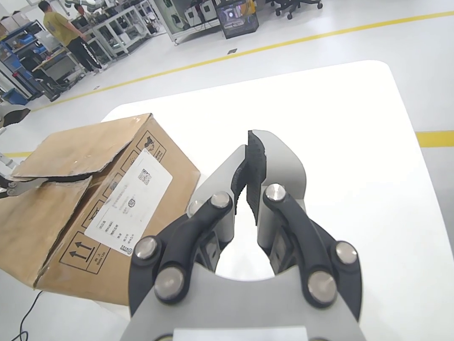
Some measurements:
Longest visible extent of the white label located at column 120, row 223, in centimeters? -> 12.7
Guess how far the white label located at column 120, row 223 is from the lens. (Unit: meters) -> 0.253
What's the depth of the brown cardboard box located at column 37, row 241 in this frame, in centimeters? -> 20.1
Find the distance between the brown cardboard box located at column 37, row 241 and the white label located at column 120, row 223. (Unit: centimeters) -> 8.2
